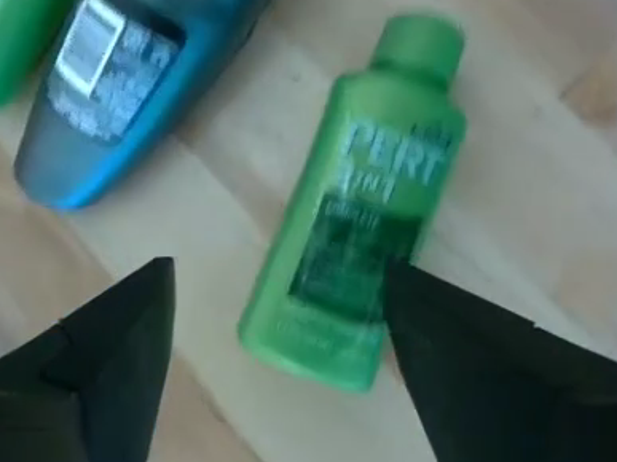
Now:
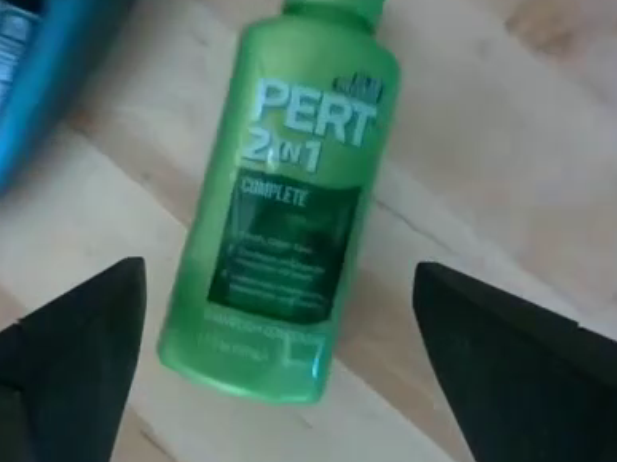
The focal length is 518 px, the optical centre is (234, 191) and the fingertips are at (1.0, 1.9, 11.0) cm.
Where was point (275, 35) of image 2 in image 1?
[366, 86]
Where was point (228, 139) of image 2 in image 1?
[317, 167]
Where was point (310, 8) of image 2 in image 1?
[396, 67]
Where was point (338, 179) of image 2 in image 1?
[405, 209]
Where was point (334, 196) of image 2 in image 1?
[399, 224]
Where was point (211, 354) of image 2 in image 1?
[285, 339]
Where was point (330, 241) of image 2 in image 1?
[395, 259]
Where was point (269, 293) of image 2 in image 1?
[338, 297]
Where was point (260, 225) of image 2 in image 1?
[337, 240]
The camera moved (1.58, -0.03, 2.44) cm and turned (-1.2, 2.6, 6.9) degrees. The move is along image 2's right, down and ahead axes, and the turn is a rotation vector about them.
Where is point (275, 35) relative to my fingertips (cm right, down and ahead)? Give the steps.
In image 1: (366, 86)
Lens distortion: small
Corrected for the turn = (366, 86) rotated by (1.2, -2.6, -6.9) degrees = (328, 62)
Parallax in x = 328 - 275 = 53 px
Pixels from centre = 328 - 234 = 94 px
Depth = (focal length * move right - pixels from centre * move ahead) / parallax = (518 * 1.58 - 94 * 2.44) / 53 = (818.44 - 229.36) / 53 = 589.08 / 53 = 11.1 cm
Right of the camera = (x - centre x) * depth / focal length = (275 - 234) * 11.1 / 518 = 0.9 cm
Down from the camera = (y - centre y) * depth / focal length = (35 - 191) * 11.1 / 518 = -3.3 cm
From the fingertips = (right, down, depth) - fingertips = (0.9, -3.3, 11.1) - (1.0, 1.9, 11.0) = (-0.1, -5.2, 0.1) cm
Is that point where the fingertips would close? no
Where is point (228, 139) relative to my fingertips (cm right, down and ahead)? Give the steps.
In image 1: (317, 167)
Lens distortion: small
Corrected for the turn = (317, 167) rotated by (1.2, -2.6, -6.9) degrees = (289, 148)
Parallax in x = 289 - 228 = 61 px
Pixels from centre = 289 - 234 = 55 px
Depth = (focal length * move right - pixels from centre * move ahead) / parallax = (518 * 1.58 - 55 * 2.44) / 61 = (818.44 - 134.2) / 61 = 684.24 / 61 = 11.2 cm
Right of the camera = (x - centre x) * depth / focal length = (228 - 234) * 11.2 / 518 = -0.1 cm
Down from the camera = (y - centre y) * depth / focal length = (139 - 191) * 11.2 / 518 = -1.1 cm
From the fingertips = (right, down, depth) - fingertips = (-0.1, -1.1, 11.2) - (1.0, 1.9, 11.0) = (-1.1, -3.0, 0.2) cm
Is that point where the fingertips would close? no
